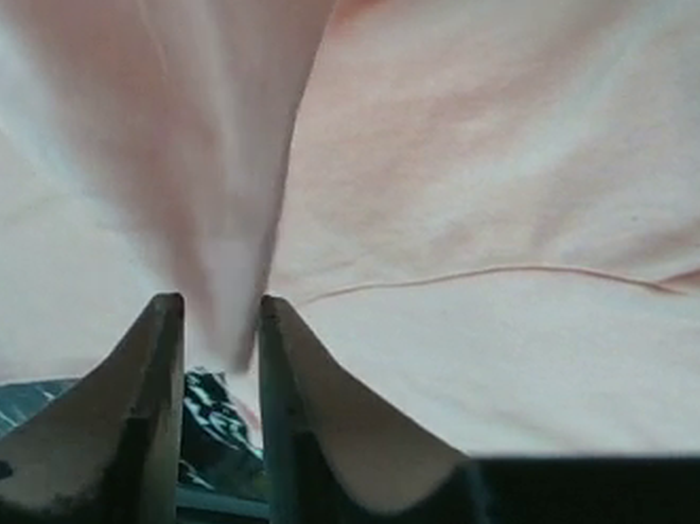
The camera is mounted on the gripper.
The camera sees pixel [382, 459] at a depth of three inches.
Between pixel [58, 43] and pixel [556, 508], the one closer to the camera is pixel [556, 508].
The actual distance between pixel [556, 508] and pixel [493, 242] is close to eight inches.
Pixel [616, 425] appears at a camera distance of eleven inches.
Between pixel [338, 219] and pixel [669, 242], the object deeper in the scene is pixel [338, 219].
